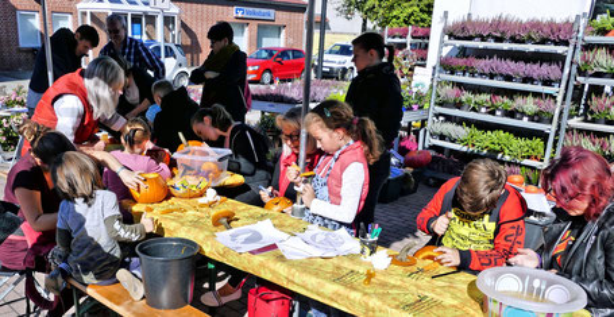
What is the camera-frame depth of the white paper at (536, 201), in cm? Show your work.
Edges: (521, 192), (550, 212)
True size across the view ≈ 36.5 cm
Apparent size = √((550 − 521)² + (212 − 192)²) = 35 px
Focal length ≈ 480 px
Depth = focal length × true size ÷ apparent size = 480 × 36.5 ÷ 35 = 500.6 cm
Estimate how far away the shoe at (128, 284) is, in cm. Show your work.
Edges: (120, 268), (143, 297)
True size across the view ≈ 21.7 cm
Apparent size = √((143 − 120)² + (297 − 268)²) = 37 px
Depth = focal length × true size ÷ apparent size = 480 × 21.7 ÷ 37 = 281.5 cm
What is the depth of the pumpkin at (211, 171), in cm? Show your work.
Edges: (204, 162), (217, 178)
True size across the view ≈ 16.5 cm
Apparent size = √((217 − 204)² + (178 − 162)²) = 21 px
Depth = focal length × true size ÷ apparent size = 480 × 16.5 ÷ 21 = 377.1 cm
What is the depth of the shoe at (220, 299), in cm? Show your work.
Edges: (200, 299), (241, 296)
True size across the view ≈ 33.2 cm
Apparent size = √((241 − 200)² + (299 − 296)²) = 41 px
Depth = focal length × true size ÷ apparent size = 480 × 33.2 ÷ 41 = 388.7 cm
